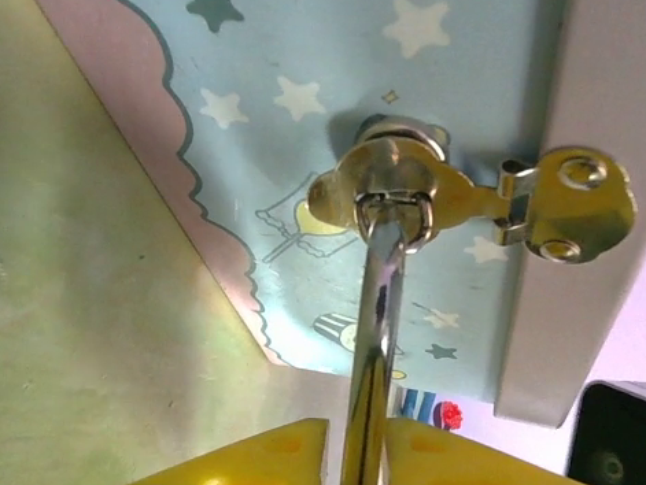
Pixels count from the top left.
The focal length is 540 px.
Judging by eye, the spot at pixel (344, 281) is 4 inches from the camera.
The z-distance from the camera to the padlock @ (373, 311) is 3 inches.
The distance between the lens and the spot at pixel (62, 258) is 3 inches.
The image puts the spot at pixel (265, 370) at a depth of 6 inches.
A string stretched from the padlock @ (373, 311) to the spot at pixel (498, 439) would measure 23 inches.
